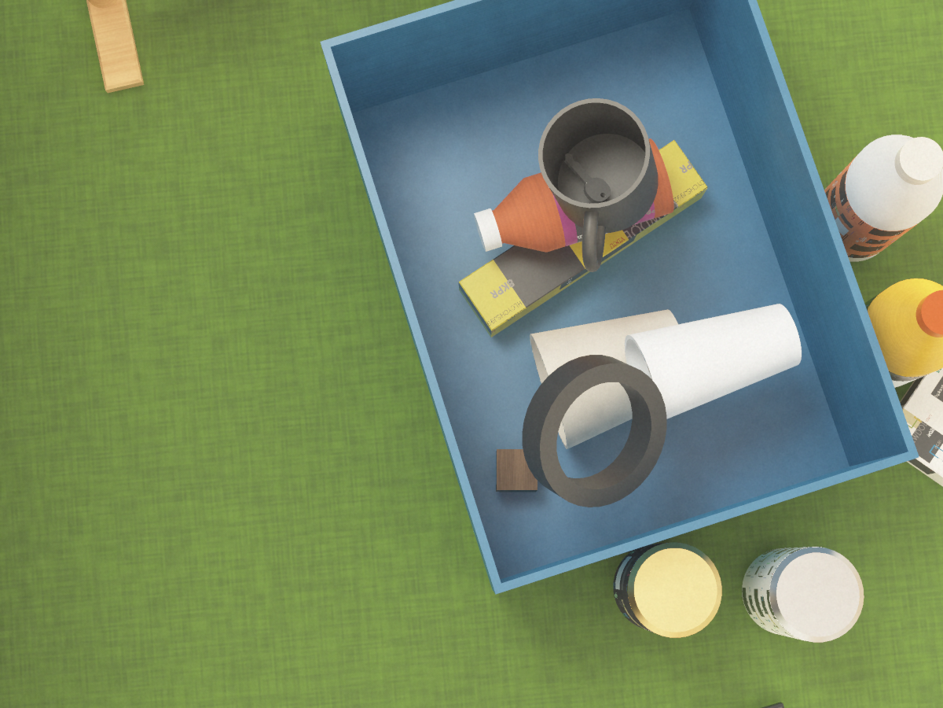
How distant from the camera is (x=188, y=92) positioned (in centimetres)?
127.2

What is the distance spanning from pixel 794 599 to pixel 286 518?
15.46 inches

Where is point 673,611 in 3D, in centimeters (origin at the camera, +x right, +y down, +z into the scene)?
(14.0, 17.9, 109.8)

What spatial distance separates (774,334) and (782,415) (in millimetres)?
141

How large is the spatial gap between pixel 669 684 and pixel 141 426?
0.46 metres

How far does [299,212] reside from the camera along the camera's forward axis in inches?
49.57

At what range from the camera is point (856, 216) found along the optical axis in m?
1.14

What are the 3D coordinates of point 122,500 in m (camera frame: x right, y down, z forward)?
(-0.272, 0.114, 1.229)

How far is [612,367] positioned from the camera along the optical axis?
1059 mm

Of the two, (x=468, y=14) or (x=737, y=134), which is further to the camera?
(x=737, y=134)

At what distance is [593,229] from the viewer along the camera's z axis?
3.525 feet

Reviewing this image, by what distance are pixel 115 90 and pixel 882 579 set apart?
0.72 metres

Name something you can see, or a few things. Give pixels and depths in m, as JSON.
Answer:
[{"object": "cup", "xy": [715, 355], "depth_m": 1.101}, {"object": "mug", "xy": [603, 156], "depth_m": 1.152}]

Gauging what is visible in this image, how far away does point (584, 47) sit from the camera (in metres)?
1.27

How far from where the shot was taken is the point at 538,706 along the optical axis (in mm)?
1209

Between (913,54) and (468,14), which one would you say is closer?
(468,14)

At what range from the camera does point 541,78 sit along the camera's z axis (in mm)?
1270
